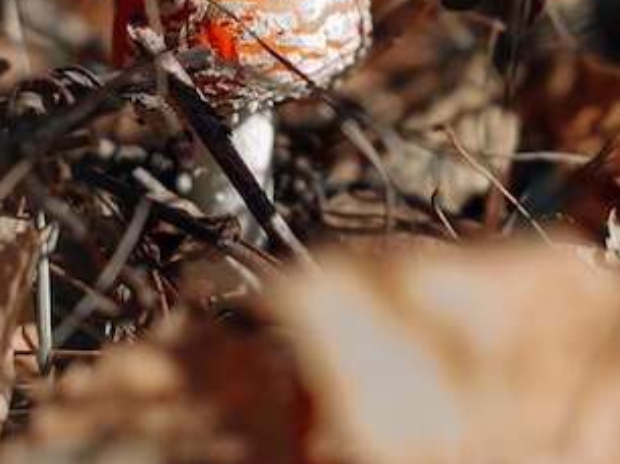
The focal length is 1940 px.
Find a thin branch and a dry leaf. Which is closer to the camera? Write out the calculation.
Thin branch: at (221, 148), depth: about 42.0 cm
Dry leaf: at (485, 412), depth: about 31.9 cm
Depths: 31.9 < 42.0
Closer to the camera: dry leaf
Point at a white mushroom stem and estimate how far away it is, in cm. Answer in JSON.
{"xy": [256, 161], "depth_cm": 52.6}
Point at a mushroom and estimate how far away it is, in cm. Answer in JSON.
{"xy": [252, 23], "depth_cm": 47.7}
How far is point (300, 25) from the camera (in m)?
0.479
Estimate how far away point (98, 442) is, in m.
0.328
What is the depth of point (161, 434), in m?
0.329
